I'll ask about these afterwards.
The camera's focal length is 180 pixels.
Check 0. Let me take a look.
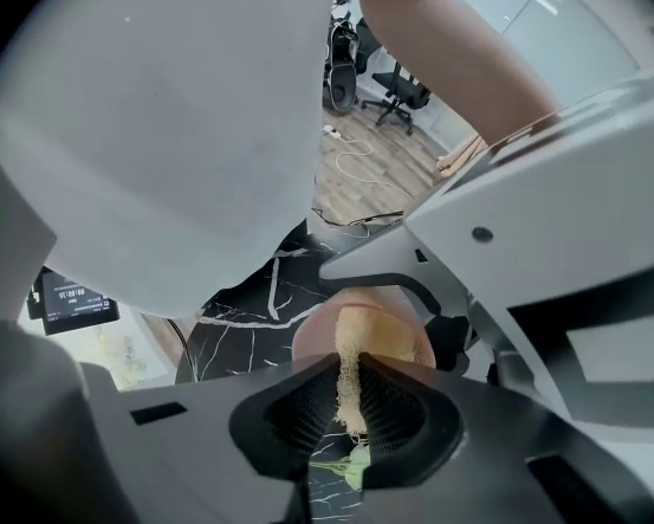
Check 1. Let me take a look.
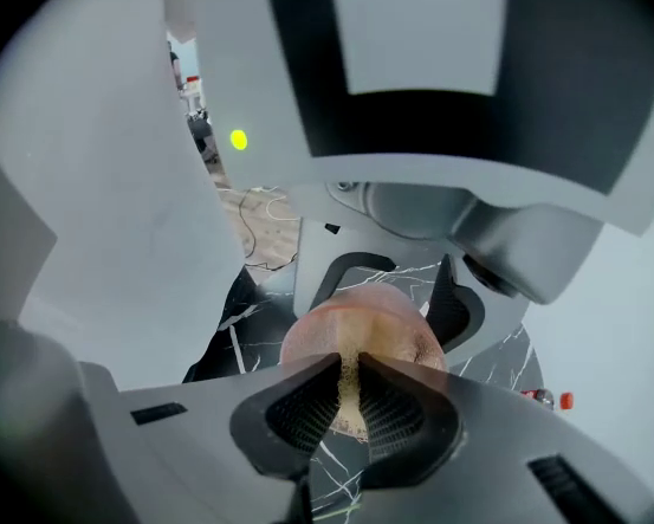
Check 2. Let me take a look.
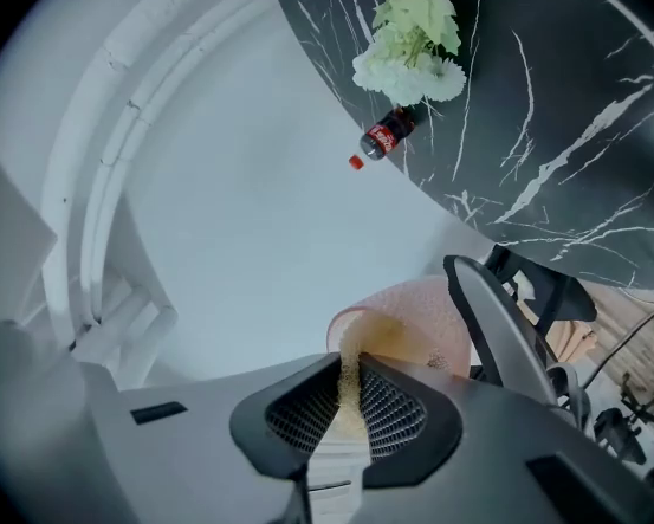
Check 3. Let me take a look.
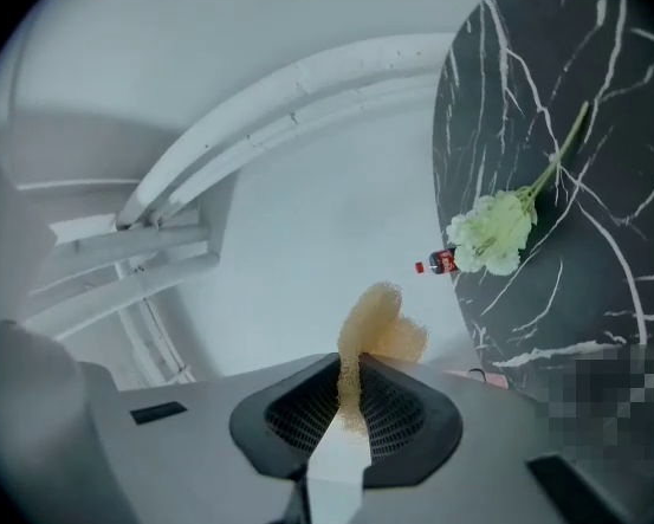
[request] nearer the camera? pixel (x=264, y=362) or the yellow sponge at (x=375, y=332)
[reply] yellow sponge at (x=375, y=332)
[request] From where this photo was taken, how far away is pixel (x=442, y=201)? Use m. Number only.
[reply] 0.492
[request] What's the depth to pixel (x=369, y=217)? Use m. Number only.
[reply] 0.808
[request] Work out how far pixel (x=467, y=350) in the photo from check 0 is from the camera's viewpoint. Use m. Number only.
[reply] 0.065
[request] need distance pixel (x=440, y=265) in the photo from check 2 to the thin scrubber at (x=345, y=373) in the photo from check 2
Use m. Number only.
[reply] 1.114
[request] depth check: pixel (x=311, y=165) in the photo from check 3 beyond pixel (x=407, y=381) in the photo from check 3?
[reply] yes
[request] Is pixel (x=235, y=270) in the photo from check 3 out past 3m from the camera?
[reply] no
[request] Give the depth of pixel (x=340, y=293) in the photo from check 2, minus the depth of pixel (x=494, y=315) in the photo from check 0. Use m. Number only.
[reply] 0.913
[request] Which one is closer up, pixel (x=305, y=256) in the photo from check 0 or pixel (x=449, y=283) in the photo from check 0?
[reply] pixel (x=449, y=283) in the photo from check 0
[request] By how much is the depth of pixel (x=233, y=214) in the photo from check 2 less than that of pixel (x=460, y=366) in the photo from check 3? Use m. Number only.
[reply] 0.133
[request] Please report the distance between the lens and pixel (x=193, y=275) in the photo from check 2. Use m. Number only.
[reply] 0.802
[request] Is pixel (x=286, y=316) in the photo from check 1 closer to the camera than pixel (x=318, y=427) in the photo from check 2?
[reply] no
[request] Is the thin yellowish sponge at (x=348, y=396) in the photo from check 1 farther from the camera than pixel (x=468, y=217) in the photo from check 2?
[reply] no
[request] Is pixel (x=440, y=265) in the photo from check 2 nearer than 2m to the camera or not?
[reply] yes
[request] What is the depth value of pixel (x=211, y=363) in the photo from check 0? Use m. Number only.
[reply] 0.231
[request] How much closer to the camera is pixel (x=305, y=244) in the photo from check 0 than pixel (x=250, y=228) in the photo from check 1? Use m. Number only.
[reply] 1.056
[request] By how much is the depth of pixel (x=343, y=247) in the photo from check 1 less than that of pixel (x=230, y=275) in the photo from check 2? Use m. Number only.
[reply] 0.731
